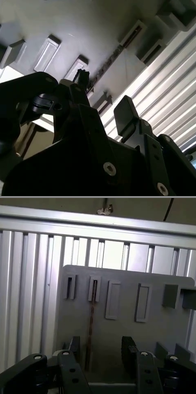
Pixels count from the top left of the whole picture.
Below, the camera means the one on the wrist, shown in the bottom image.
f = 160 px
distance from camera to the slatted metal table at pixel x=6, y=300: 10 inches
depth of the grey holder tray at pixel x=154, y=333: 10 inches
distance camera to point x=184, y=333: 10 inches
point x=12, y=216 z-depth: 9 inches
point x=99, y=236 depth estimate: 10 inches
